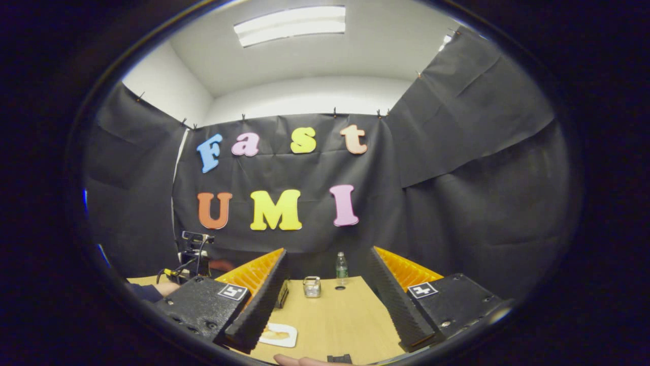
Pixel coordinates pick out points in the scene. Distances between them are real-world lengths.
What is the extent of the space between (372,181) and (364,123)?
61.6 cm

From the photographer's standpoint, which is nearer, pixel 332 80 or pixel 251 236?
pixel 251 236

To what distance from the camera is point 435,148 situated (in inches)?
28.78

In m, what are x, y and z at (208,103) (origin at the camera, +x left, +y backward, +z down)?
(1.969, -1.859, -1.572)

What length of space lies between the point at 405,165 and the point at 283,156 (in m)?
0.906

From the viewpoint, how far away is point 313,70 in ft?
6.319

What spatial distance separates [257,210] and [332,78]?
2.418m

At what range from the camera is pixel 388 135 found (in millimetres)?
1269

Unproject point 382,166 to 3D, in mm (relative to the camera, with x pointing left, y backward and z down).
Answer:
(-422, -1175, -167)

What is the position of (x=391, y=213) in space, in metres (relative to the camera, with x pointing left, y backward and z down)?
(-0.447, -1.049, 0.208)

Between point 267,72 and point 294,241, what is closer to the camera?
point 294,241

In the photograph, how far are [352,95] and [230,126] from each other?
1602mm

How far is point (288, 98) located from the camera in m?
1.871

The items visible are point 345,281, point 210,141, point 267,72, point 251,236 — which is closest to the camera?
point 345,281

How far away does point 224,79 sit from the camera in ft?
5.429

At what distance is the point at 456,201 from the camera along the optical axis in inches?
23.13

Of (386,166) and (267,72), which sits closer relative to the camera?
(386,166)

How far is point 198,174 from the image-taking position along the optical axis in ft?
3.517

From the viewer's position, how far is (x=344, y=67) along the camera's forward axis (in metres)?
1.897

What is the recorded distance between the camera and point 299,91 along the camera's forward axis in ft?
6.305

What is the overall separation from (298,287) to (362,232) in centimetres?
57.5

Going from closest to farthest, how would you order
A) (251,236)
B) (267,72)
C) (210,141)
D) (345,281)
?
(345,281) < (251,236) < (210,141) < (267,72)

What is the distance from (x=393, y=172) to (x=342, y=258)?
2.565 ft
